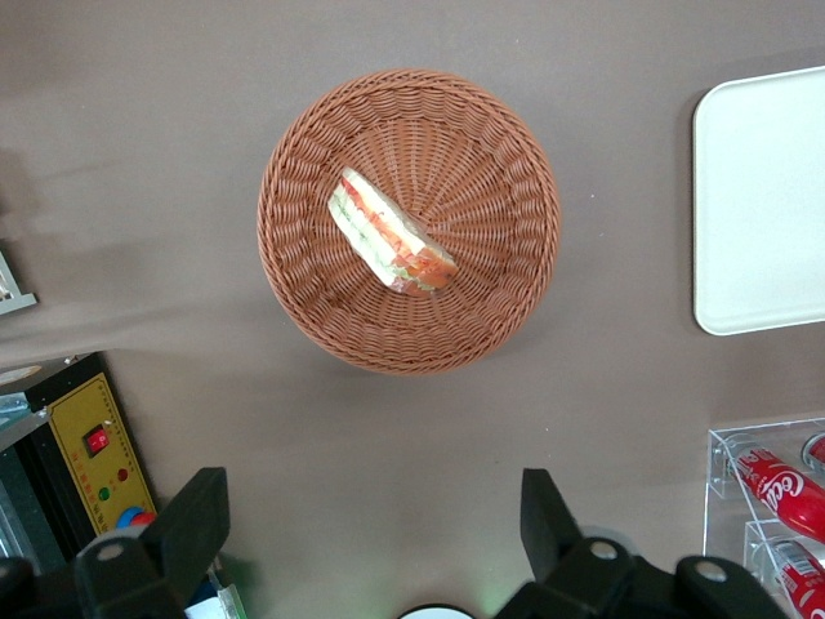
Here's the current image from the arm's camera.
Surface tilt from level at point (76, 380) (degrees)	86
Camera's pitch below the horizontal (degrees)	75
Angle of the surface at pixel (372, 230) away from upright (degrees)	38
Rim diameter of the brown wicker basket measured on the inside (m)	0.273
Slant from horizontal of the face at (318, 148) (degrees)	58
